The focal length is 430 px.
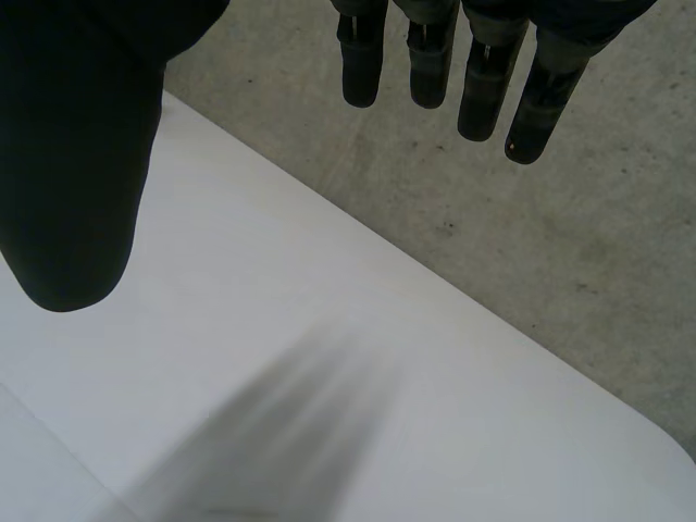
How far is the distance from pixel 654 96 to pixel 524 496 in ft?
1.601

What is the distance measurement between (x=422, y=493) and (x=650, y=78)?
1.784ft

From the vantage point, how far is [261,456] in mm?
266

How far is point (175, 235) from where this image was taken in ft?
1.372

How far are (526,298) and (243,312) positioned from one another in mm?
449

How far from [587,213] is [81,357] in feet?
1.966

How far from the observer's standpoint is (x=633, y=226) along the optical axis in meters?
0.561

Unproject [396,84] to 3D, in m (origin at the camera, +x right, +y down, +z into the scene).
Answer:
(0.078, -0.260, 0.640)

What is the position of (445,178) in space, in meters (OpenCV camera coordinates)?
(0.152, -0.118, 0.645)

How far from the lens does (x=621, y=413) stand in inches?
22.79

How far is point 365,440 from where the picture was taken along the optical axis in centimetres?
31.6

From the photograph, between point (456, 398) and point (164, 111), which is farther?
point (164, 111)

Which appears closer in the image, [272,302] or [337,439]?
[337,439]

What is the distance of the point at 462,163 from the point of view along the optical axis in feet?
2.065

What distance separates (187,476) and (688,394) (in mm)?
661

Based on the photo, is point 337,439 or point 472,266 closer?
point 337,439

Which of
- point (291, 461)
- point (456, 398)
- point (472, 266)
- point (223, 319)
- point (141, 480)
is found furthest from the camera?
point (472, 266)

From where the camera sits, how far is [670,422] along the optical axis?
60.0 centimetres

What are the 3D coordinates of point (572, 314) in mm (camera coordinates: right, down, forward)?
(331, 83, 618)

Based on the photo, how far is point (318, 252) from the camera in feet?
1.764

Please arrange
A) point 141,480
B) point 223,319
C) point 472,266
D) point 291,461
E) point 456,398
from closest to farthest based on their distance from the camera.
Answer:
point 141,480, point 291,461, point 223,319, point 456,398, point 472,266

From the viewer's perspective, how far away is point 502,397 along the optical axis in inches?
18.16

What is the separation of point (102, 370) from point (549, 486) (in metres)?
0.371
